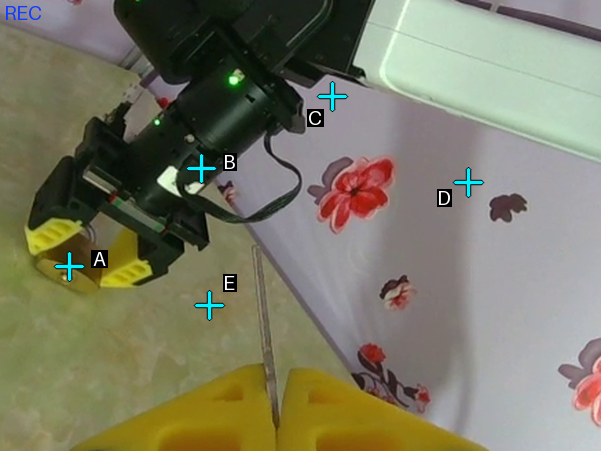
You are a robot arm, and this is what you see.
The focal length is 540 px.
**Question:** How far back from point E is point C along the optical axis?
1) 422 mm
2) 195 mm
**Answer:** 2) 195 mm

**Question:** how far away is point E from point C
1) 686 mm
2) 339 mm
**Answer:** 2) 339 mm

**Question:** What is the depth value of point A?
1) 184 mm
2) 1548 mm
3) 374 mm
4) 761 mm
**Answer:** 3) 374 mm

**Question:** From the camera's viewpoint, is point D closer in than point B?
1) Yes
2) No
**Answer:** 2) No

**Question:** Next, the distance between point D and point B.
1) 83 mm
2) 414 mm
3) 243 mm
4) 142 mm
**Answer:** 2) 414 mm

